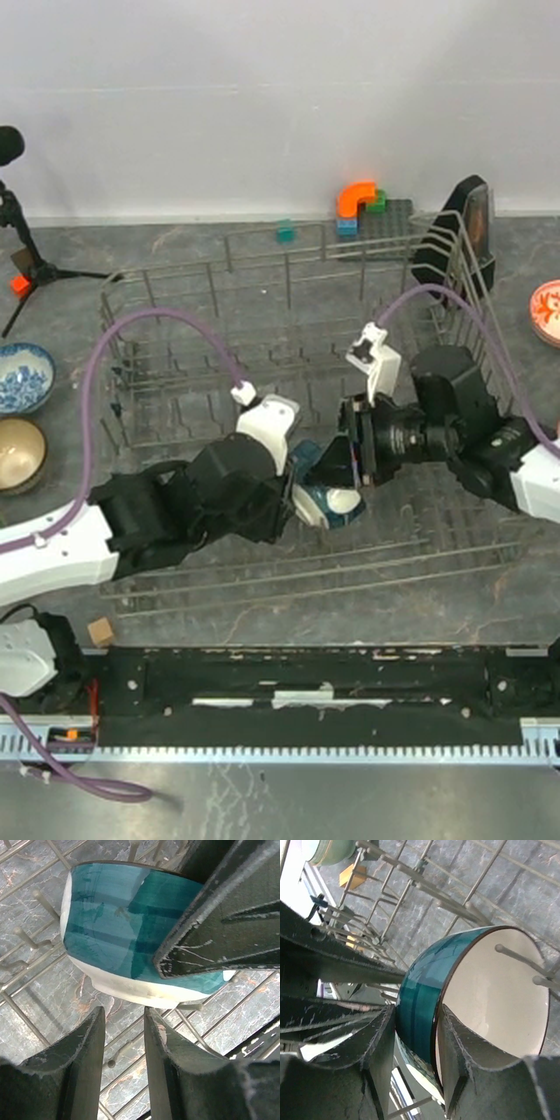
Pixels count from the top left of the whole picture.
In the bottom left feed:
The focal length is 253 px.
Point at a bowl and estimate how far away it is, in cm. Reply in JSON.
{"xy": [115, 916], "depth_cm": 11.2}
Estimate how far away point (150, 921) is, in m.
0.108
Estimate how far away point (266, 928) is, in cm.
8.9
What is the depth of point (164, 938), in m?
0.109
